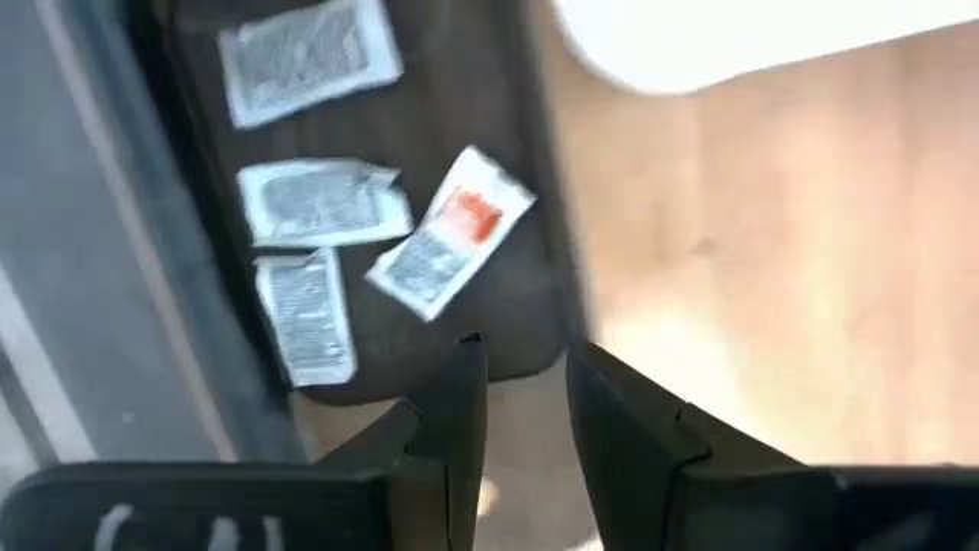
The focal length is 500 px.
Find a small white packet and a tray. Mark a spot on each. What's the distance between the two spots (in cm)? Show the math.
Small white packet: pixel (422, 270), depth ≈ 18.3 cm
Tray: pixel (464, 100), depth ≈ 17.1 cm
Offset across the image ≈ 6.1 cm
Depth offset = 18.3 - 17.1 = 1.2 cm
Total distance = sqrt(offset across the image^2 + depth offset^2) = sqrt(6.1^2 + 1.2^2) = 6.2 cm
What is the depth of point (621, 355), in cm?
19.4
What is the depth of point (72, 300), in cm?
13.1
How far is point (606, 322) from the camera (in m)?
0.191
